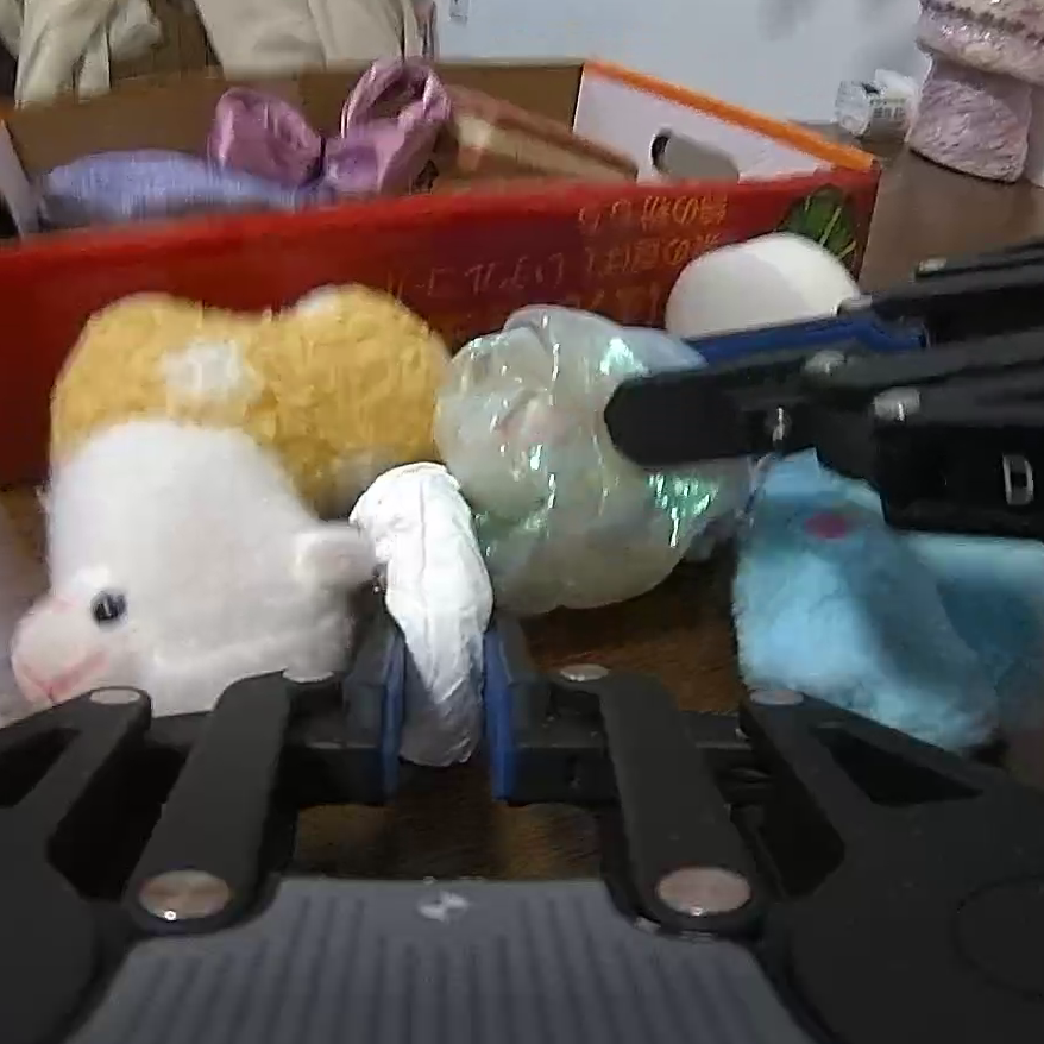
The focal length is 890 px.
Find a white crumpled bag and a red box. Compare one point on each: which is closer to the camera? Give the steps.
White crumpled bag: at (435, 609), depth: about 13.9 cm
Red box: at (335, 256), depth: about 23.5 cm
Depths: 13.9 < 23.5
Answer: white crumpled bag
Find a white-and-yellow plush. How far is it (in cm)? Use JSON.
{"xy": [214, 503], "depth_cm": 15.8}
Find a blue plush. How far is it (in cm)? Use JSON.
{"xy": [894, 609], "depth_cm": 16.0}
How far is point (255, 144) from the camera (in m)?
0.372
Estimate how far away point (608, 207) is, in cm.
26.2
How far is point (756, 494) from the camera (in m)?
0.190
